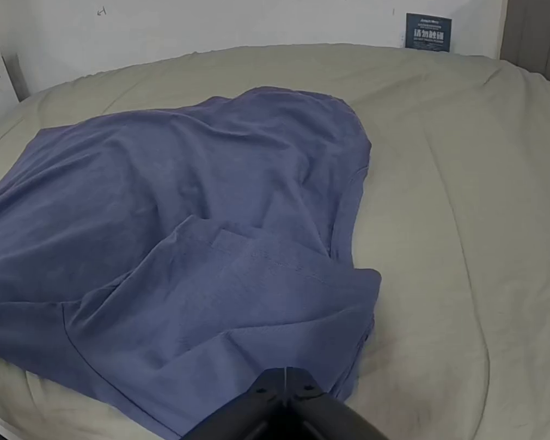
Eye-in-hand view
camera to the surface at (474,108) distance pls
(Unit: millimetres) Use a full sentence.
Looking through the camera, the surface at (474,108) is about 442 millimeters away.
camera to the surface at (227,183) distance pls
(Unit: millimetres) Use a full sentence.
Looking through the camera, the surface at (227,183) is about 316 millimeters away.
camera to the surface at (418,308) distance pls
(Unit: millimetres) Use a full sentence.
Looking through the camera, the surface at (418,308) is about 205 millimeters away.
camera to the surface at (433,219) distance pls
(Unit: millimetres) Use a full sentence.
Looking through the camera, the surface at (433,219) is about 269 millimeters away.
